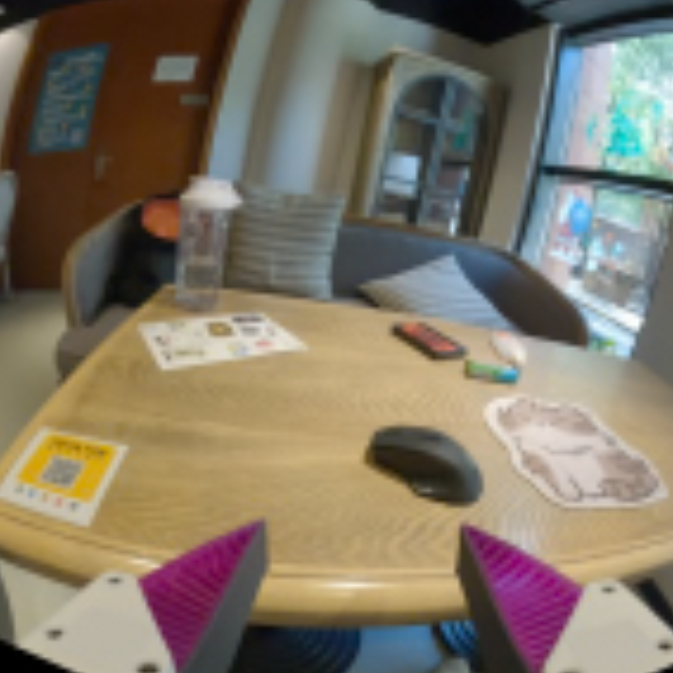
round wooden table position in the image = (263, 447)
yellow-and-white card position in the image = (59, 471)
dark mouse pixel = (424, 462)
